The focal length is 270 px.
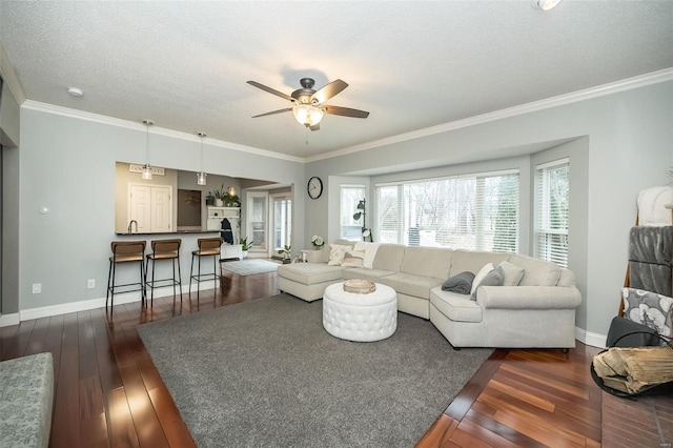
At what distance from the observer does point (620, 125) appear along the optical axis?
2.85 metres

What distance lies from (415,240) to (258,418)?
432 centimetres

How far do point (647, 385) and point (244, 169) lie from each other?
5.78 metres

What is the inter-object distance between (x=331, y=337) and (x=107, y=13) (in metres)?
3.37

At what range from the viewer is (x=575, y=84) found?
2895 millimetres

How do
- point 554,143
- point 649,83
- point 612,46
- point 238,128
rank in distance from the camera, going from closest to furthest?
point 612,46 → point 649,83 → point 554,143 → point 238,128

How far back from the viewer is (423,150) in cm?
452

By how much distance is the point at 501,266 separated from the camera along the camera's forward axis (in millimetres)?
3139

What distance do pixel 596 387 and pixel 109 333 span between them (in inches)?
189

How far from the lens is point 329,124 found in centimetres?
423

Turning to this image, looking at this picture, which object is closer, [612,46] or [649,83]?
[612,46]

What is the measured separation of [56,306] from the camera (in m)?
3.70

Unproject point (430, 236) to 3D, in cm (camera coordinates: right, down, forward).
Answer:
(181, 23, 525)

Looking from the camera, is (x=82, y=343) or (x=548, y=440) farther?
(x=82, y=343)

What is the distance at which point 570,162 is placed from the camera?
3.31 m

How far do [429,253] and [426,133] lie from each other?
1954 mm

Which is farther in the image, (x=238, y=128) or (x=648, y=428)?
(x=238, y=128)

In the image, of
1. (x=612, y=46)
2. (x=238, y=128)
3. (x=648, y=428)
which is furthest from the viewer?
(x=238, y=128)

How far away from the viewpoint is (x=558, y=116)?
3227mm

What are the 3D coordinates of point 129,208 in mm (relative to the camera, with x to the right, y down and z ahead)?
(-5082, -375, 6723)

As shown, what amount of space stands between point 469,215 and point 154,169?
7169 millimetres

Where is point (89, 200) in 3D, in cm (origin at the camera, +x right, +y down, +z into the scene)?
(-356, -34, 394)

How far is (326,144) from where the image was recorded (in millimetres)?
5379
